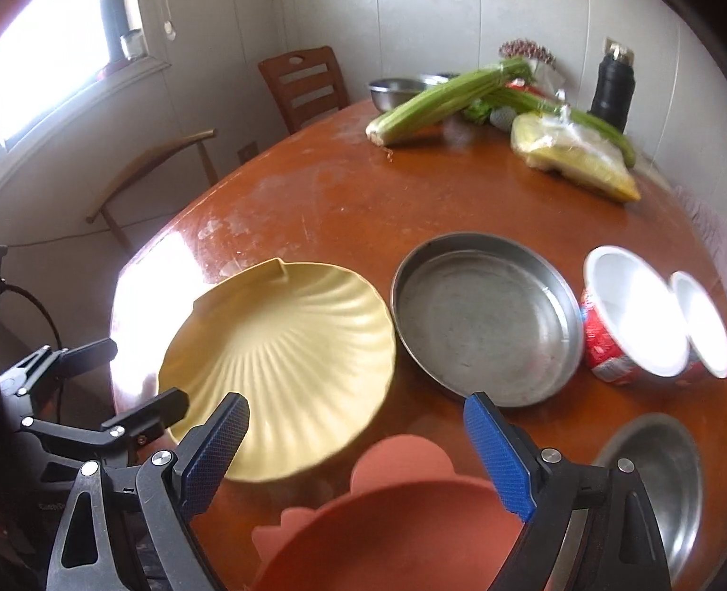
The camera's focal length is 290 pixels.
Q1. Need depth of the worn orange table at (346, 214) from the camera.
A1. 27.8 centimetres.

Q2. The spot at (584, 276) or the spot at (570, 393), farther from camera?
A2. The spot at (584, 276).

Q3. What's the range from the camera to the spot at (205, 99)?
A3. 79.5 centimetres.

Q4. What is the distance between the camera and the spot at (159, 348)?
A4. 19.4 centimetres.

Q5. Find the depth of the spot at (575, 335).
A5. 16.0 centimetres.

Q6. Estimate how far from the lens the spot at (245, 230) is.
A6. 27.7 centimetres.

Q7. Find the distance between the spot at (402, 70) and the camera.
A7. 92.0 centimetres.

